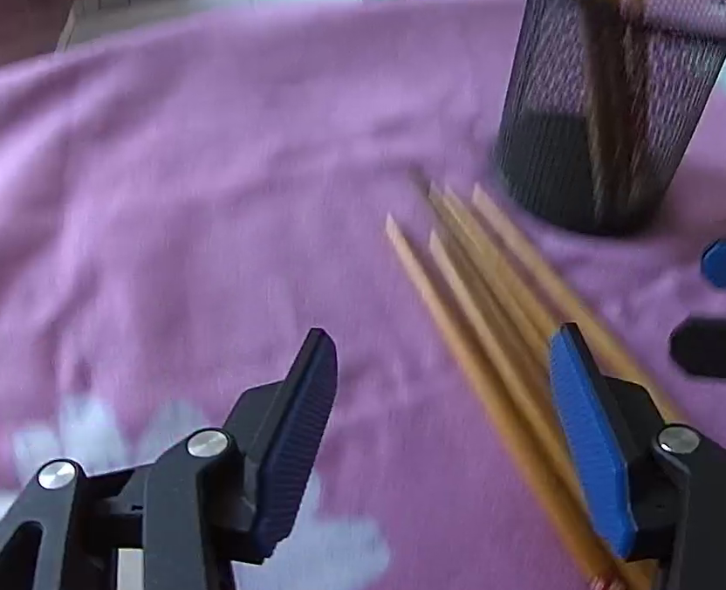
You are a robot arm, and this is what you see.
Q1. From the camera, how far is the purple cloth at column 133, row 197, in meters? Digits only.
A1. 0.213

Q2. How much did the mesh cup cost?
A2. The photo can't show what the mesh cup cost.

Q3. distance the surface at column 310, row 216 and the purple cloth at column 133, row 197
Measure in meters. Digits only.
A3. 0.079

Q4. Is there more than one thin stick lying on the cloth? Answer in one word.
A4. Yes

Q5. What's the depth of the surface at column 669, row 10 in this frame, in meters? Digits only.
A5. 0.172

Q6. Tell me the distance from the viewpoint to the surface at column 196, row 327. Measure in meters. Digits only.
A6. 0.178

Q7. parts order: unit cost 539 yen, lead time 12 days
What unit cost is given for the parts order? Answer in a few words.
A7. 539 yen

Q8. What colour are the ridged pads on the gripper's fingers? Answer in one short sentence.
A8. The ridged pads are blue.

